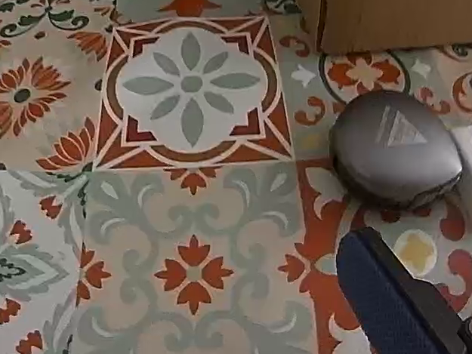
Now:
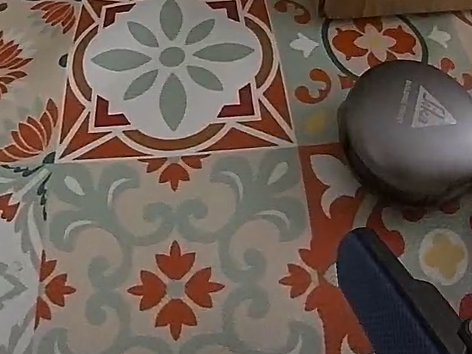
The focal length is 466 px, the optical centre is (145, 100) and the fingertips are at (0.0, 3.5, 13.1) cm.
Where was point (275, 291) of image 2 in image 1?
[274, 277]
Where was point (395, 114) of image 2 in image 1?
[375, 134]
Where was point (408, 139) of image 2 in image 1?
[388, 155]
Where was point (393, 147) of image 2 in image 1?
[375, 162]
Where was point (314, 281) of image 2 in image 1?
[307, 269]
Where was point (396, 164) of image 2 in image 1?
[377, 175]
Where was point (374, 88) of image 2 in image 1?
[360, 113]
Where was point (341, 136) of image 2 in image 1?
[331, 153]
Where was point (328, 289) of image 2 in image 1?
[318, 276]
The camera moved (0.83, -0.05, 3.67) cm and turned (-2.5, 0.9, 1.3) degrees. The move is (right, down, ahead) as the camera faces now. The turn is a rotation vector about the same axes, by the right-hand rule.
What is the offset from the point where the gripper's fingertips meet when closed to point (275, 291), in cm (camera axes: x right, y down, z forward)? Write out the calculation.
In image 1: (274, 277)
Lens distortion: noticeable, but triangulation still works here
With the camera's turn undone = (274, 277) rotated by (2.5, -0.9, -1.3) degrees = (268, 251)
Disparity in y = 251 - 291 = -40 px
Pixels from centre = 251 - 100 = 151 px
Depth = (focal length · move down - pixels from centre · move ahead) / disparity = (466 · (-0.05) - 151 · 3.67) / (-40) = (-23.3 - 554.17) / (-40) = -577.47 / (-40) = 14.4 cm
Right of the camera ≈ 4.4 cm
Down from the camera ≈ 6.5 cm
From the fingertips = (right, down, depth) - fingertips = (4.4, 6.5, 14.4) - (0.0, 3.5, 13.1) = (4.4, 3.0, 1.3) cm
Is that point where the fingertips would close? no
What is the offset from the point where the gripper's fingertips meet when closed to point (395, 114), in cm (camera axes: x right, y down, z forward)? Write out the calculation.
In image 1: (375, 134)
Lens distortion: noticeable, but triangulation still works here
With the camera's turn undone = (375, 134) rotated by (2.5, -0.9, -1.3) degrees = (366, 108)
Disparity in x = 366 - 395 = -29 px
Pixels from centre = 366 - 145 = 221 px
Depth = (focal length · move right - pixels from centre · move ahead) / disparity = (466 · 0.83 - 221 · 3.67) / (-29) = (386.78 - 811.07) / (-29) = -424.29 / (-29) = 14.6 cm
Right of the camera ≈ 8.7 cm
Down from the camera ≈ 0.5 cm
From the fingertips = (right, down, depth) - fingertips = (8.7, 0.5, 14.6) - (0.0, 3.5, 13.1) = (8.7, -3.0, 1.5) cm
Is that point where the fingertips would close? no
